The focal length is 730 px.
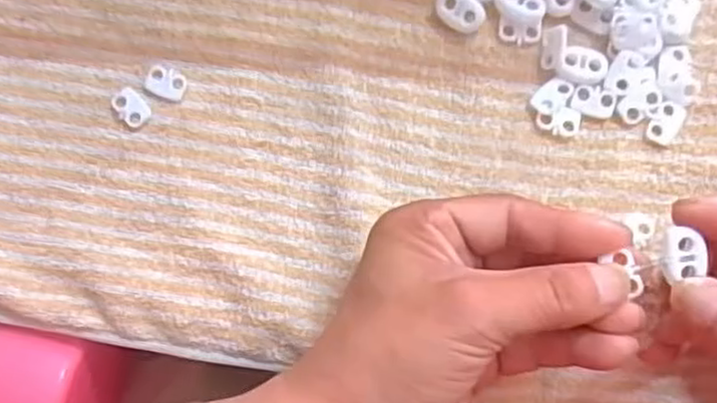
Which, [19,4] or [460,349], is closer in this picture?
[460,349]

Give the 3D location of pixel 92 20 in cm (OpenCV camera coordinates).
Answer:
(-12.2, -8.3, 33.3)

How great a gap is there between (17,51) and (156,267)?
0.119 metres

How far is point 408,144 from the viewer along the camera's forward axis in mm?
326

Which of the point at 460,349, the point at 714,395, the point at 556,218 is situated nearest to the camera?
the point at 460,349

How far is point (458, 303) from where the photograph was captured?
23.7 centimetres

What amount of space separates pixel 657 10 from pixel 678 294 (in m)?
0.130

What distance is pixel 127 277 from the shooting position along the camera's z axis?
0.314m

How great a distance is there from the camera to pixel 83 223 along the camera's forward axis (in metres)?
0.320

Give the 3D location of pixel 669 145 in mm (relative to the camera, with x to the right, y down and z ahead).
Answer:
(134, -23, 325)

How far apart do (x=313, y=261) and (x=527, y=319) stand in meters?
0.110

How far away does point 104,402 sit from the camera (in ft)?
1.186

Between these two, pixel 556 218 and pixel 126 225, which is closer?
pixel 556 218

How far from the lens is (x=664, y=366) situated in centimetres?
29.0

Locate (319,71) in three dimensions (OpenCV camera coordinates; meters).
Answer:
(-0.018, -0.057, 0.326)

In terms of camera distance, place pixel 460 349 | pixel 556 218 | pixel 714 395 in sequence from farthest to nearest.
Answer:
pixel 714 395 → pixel 556 218 → pixel 460 349

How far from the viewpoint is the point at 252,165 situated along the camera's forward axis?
325mm

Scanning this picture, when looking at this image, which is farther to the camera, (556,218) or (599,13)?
(599,13)

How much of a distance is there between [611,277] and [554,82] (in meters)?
0.103

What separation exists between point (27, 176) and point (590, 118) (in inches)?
9.93

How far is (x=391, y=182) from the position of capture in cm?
32.4

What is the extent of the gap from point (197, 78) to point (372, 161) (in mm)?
88

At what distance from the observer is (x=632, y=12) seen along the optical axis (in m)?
0.322
